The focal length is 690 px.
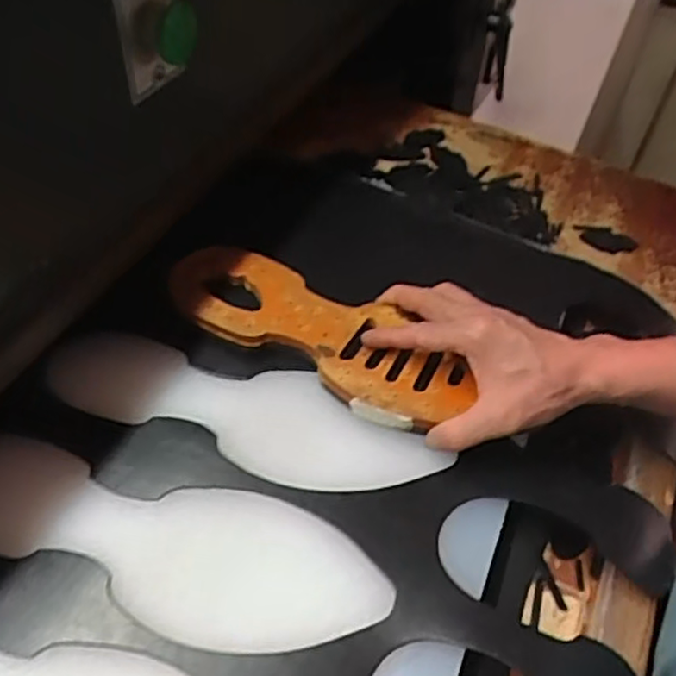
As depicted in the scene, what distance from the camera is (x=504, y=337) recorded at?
0.454 meters

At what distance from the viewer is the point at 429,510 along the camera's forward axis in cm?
45.1

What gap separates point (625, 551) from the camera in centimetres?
47.8

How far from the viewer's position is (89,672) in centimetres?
37.2

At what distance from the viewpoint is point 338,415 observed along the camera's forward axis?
49.5 cm

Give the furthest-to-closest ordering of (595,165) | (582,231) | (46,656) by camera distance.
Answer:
(595,165)
(582,231)
(46,656)

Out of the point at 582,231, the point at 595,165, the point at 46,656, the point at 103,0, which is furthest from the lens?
the point at 595,165

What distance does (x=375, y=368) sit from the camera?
1.630 feet

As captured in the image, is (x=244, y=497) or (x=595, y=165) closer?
(x=244, y=497)

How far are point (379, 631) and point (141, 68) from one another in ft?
1.281

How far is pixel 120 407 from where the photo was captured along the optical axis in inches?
19.10

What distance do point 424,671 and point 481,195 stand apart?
1.576 feet

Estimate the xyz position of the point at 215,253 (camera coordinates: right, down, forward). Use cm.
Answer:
(-9.7, -6.7, 55.1)

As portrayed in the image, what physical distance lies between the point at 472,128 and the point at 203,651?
64.9cm

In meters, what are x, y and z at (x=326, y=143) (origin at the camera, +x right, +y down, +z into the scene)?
(-0.013, -0.223, 0.793)

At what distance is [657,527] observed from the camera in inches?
18.77

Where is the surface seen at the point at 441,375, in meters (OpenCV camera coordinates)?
(0.074, 0.027, 0.493)

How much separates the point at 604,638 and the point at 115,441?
340 millimetres

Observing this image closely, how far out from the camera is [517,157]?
0.775 meters

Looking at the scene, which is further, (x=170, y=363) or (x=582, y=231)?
(x=582, y=231)

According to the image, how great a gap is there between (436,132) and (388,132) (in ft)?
0.181

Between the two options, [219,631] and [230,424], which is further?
[230,424]

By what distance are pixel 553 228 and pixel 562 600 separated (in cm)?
37.9
